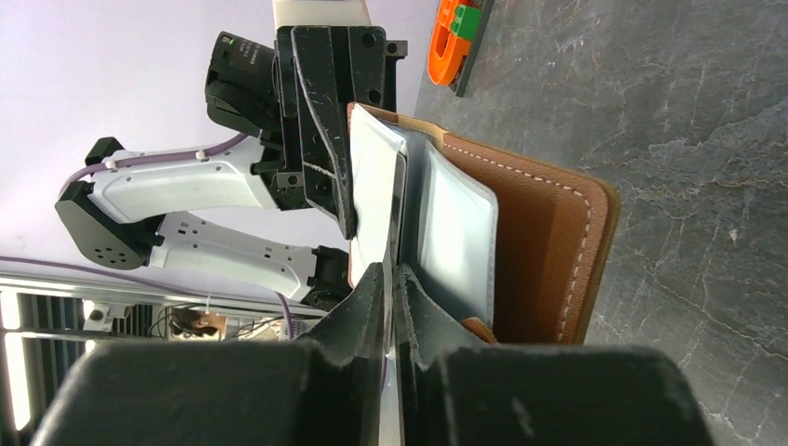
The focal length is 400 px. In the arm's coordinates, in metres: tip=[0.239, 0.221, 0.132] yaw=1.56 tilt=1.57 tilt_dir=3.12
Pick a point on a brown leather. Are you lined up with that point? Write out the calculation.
Brown leather: at (567, 260)
Where the gripper would land if lowered straight down: (662, 311)
Gap right in the picture ≈ 0.060 m (measured parallel to the ground, though from here the point appears left of the landing spot)
Gap up in the picture ≈ -0.031 m (measured parallel to the ground, though from here the point appears above the landing spot)
Picture right, in the arm's axes = (cos(yaw), sin(yaw)) = (cos(1.56), sin(1.56)) = (0.011, 1.000)
Picture up, in the arm's axes = (-sin(yaw), cos(yaw)) = (-1.000, 0.011)
Move = gap right · picture right + gap up · picture up = 0.060 · (0.011, 1.000) + (-0.031) · (-1.000, 0.011) = (0.032, 0.060) m
Goal = tip + move = (0.239, 0.221) + (0.032, 0.060) = (0.271, 0.281) m
Length of the move = √(0.032² + 0.060²) = 0.068 m
Lined up (within 0.02 m)? 0.068 ≥ 0.02, so no
